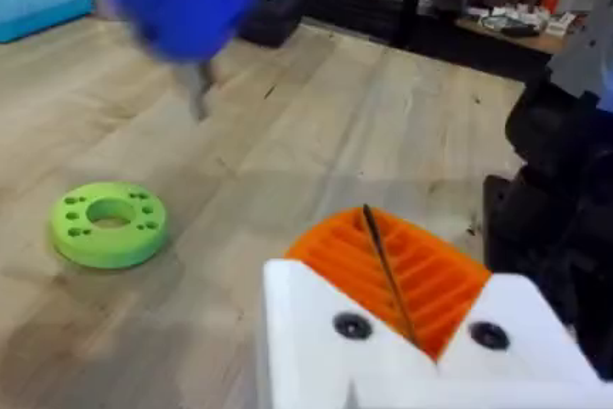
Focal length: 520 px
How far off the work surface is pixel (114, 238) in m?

0.020

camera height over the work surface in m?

0.284

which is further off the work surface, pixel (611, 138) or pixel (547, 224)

pixel (611, 138)

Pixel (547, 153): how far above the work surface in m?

0.104

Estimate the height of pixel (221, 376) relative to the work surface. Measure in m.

0.000

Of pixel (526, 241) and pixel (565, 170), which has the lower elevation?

pixel (526, 241)

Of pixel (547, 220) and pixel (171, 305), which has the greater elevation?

pixel (547, 220)

